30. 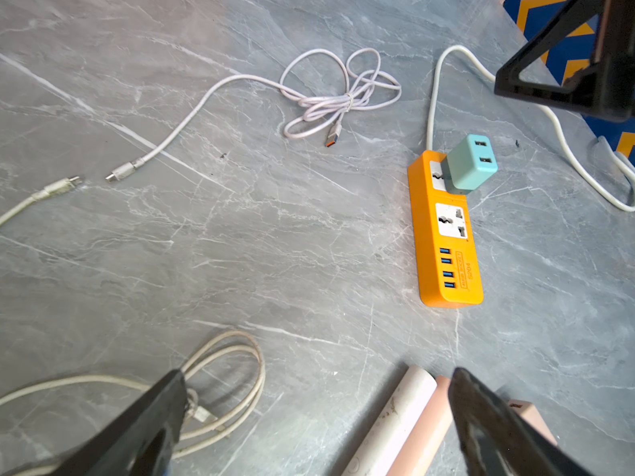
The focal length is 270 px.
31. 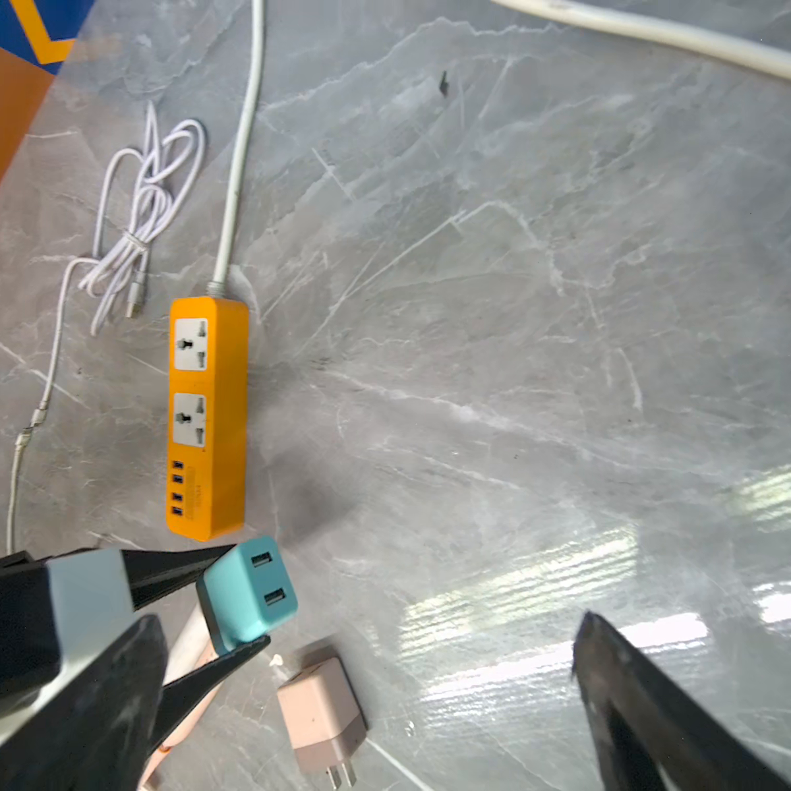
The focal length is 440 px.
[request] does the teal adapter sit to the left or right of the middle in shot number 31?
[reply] left
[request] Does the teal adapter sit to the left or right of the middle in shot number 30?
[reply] right
